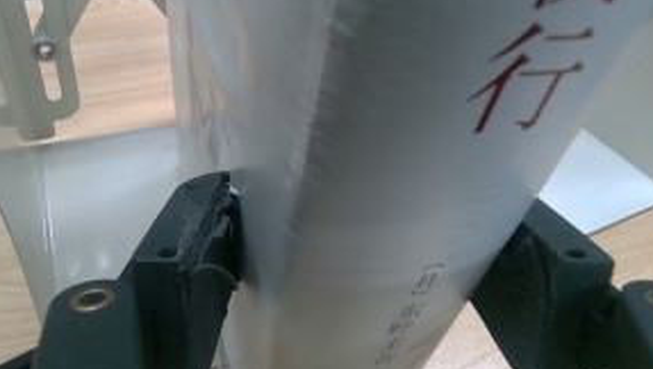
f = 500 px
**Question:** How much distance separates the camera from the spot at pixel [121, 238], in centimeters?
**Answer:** 20.1 centimeters

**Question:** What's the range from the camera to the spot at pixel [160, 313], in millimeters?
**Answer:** 68 millimeters

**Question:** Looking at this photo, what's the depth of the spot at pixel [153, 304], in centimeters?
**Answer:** 6.8 centimeters

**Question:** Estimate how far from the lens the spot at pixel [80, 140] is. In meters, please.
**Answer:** 0.238 meters

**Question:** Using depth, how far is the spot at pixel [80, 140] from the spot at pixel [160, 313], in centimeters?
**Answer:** 20.0 centimeters

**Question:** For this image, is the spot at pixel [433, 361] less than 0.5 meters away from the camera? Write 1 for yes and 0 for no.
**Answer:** 1

